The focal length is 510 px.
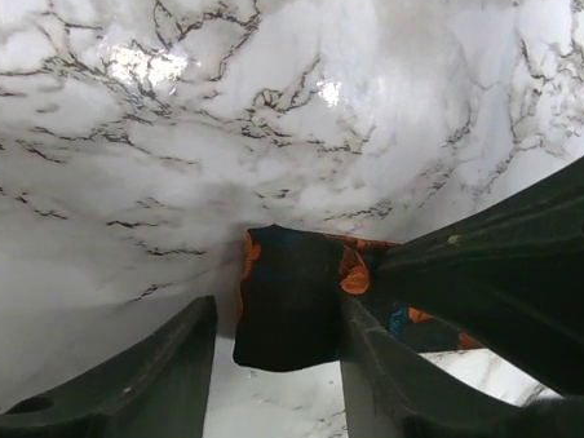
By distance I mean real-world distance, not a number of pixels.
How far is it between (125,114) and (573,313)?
0.426 ft

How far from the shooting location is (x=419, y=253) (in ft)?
0.53

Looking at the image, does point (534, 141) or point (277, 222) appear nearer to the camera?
point (277, 222)

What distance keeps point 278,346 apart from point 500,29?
0.15 metres

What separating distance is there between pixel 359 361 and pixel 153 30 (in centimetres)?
9.6

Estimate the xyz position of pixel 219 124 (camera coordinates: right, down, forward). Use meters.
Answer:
(-0.021, -0.027, 0.146)

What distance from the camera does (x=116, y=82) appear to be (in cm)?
12.8

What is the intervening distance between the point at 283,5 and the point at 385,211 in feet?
0.26

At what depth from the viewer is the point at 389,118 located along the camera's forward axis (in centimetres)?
18.1

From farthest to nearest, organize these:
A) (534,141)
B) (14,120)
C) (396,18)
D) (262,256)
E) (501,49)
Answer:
1. (534,141)
2. (501,49)
3. (396,18)
4. (262,256)
5. (14,120)

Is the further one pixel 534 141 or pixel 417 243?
pixel 534 141

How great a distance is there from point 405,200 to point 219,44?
0.300 feet

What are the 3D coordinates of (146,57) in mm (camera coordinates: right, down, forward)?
(-37, -41, 131)

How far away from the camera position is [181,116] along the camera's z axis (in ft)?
0.46

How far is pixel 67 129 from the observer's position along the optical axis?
0.12 metres

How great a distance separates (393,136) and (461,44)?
4.8 centimetres

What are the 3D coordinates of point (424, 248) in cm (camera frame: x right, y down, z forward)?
(4.2, 1.0, 16.2)

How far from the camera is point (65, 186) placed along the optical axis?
125 mm

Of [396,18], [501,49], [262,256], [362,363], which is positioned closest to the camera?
[362,363]

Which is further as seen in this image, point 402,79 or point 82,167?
point 402,79

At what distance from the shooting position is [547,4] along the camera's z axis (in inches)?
8.69

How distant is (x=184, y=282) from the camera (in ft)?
0.48

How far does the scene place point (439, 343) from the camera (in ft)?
0.71
